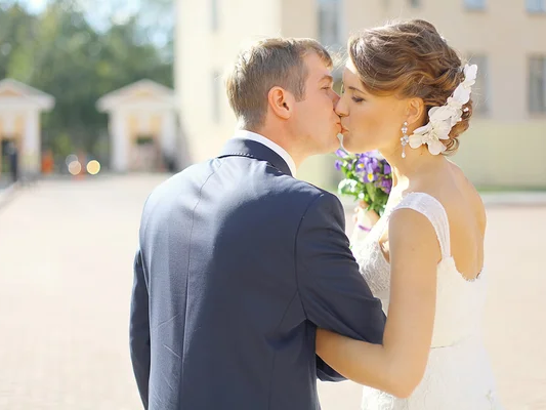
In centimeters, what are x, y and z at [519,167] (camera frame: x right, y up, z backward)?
(925, 140, -3333)

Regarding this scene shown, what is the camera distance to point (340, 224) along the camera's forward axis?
82.7 inches

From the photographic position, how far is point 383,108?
8.29 feet

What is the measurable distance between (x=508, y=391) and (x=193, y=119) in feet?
130

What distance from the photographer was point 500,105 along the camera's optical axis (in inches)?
1285

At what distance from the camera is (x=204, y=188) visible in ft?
7.12

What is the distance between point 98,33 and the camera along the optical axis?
231 ft

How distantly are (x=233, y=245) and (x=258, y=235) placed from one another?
0.07 meters

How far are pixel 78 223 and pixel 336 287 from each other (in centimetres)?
1945

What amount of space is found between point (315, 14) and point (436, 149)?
91.9 feet

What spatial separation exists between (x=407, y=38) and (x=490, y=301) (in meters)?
7.36

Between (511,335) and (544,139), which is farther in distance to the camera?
(544,139)

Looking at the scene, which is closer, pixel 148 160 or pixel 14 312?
pixel 14 312

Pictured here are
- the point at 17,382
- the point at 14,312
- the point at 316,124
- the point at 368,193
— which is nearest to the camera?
the point at 316,124

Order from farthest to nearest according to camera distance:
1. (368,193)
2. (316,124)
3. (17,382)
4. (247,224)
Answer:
1. (17,382)
2. (368,193)
3. (316,124)
4. (247,224)

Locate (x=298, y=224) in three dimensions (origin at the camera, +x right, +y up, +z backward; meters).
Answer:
(0.06, -0.05, -2.00)

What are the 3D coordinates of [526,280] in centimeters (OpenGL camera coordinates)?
(309, -92, -1087)

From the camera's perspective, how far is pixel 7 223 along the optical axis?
2154 cm

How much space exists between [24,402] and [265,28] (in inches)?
1006

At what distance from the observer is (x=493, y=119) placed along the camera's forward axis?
3255cm

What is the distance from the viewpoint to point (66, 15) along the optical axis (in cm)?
6897

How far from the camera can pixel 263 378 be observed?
2.06 m
